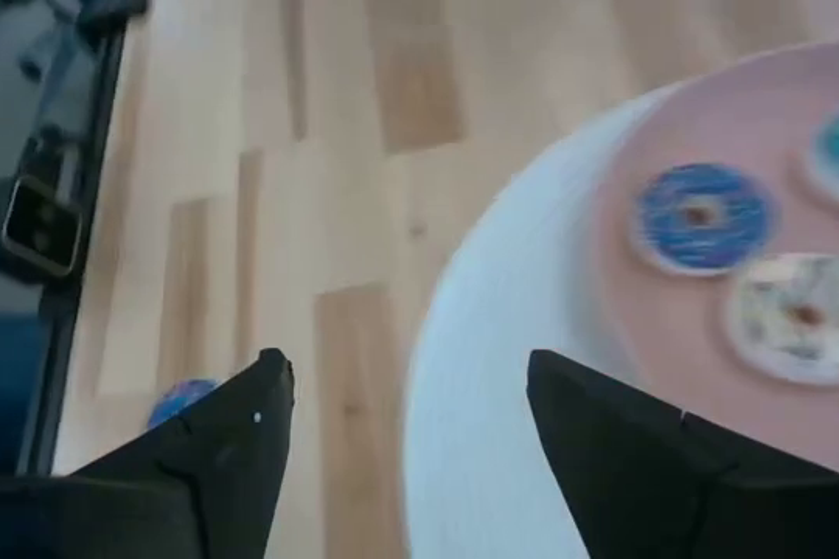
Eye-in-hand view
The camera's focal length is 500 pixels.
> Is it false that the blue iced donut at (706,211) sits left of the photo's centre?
yes
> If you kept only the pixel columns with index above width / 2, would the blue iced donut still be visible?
yes
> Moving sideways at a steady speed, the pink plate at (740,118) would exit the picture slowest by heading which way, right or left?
left
